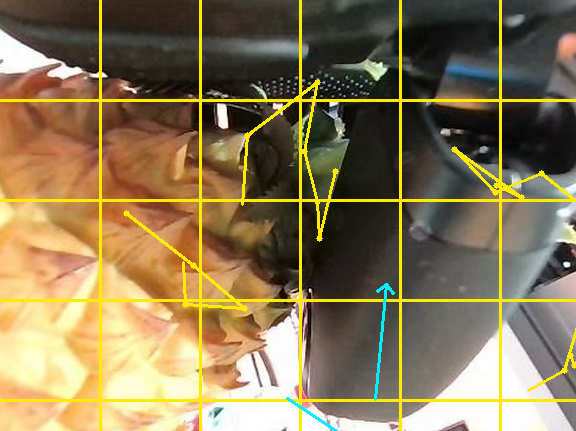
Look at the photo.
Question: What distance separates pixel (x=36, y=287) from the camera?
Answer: It's 6.7 cm away.

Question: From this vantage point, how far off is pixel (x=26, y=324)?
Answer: 6.7 cm or so.

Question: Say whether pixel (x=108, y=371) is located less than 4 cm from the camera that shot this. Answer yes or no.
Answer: no

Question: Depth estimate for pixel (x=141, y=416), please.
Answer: It's about 7.8 cm away.

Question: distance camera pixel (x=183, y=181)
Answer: Roughly 7.8 cm from the viewpoint.

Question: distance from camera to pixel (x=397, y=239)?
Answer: Depth: 6.2 cm.

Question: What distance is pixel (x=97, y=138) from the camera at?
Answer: The camera is 7.7 cm from pixel (x=97, y=138).

